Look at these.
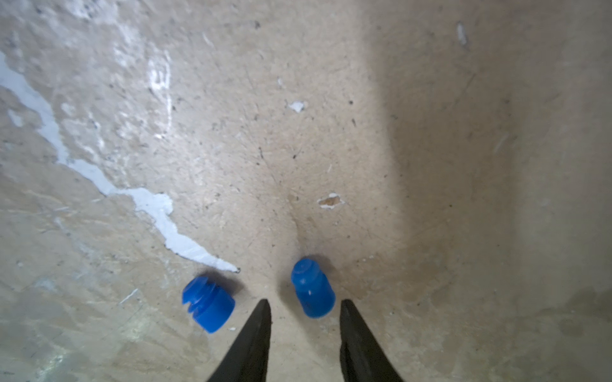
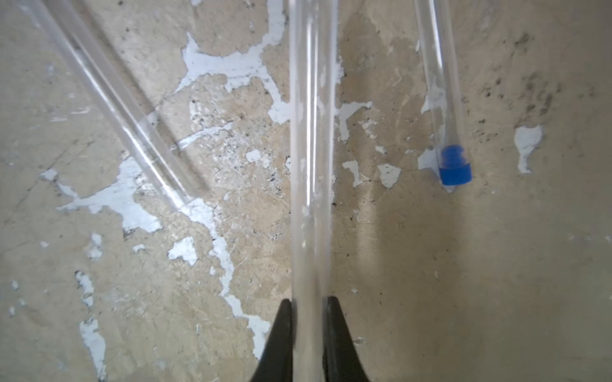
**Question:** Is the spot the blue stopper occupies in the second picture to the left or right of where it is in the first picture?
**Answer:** right

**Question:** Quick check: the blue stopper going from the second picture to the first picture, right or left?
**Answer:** left

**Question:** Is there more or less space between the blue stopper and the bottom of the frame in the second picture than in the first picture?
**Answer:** more

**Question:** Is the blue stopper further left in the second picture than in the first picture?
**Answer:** no

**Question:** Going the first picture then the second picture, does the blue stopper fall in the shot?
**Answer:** no

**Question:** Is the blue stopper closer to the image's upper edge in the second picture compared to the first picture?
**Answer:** yes

